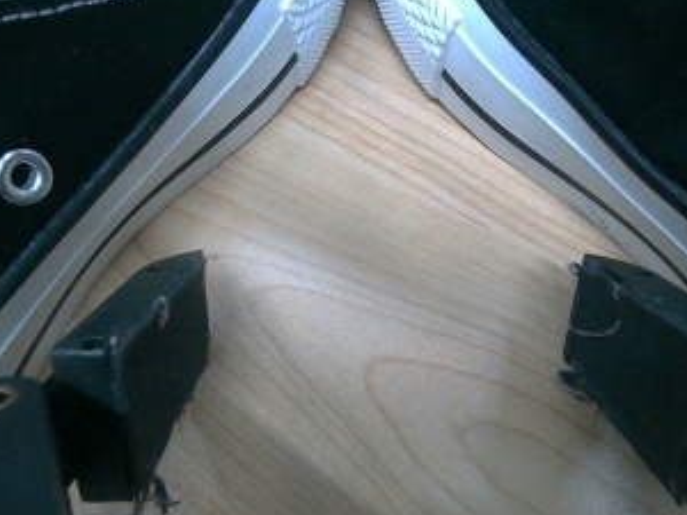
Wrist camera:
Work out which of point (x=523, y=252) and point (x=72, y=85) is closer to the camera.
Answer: Point (x=72, y=85)
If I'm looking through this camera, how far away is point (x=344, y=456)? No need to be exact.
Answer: About 94 mm
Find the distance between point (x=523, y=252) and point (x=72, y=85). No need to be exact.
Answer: About 96 mm
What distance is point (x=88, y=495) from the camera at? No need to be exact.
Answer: About 64 mm
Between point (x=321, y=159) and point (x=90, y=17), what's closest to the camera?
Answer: Point (x=90, y=17)
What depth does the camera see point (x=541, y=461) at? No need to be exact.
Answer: About 94 mm
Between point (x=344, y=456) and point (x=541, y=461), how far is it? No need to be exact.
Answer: About 38 mm
